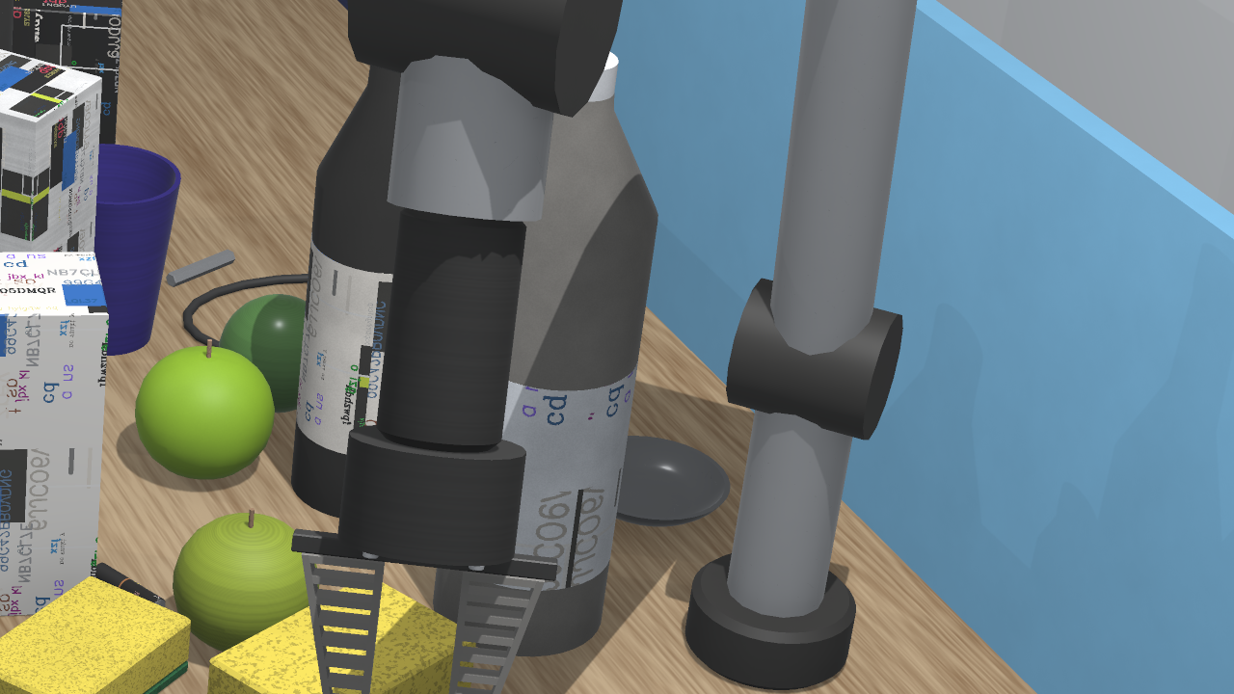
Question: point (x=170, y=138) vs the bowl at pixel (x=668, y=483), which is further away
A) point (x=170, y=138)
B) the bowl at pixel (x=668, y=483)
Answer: A

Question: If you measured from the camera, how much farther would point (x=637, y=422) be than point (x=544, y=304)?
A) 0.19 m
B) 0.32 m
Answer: B

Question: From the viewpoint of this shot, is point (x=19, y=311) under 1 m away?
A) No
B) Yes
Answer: A

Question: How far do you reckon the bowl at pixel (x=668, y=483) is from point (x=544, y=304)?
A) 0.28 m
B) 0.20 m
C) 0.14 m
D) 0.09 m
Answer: A

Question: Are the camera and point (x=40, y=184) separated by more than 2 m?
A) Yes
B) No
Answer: B

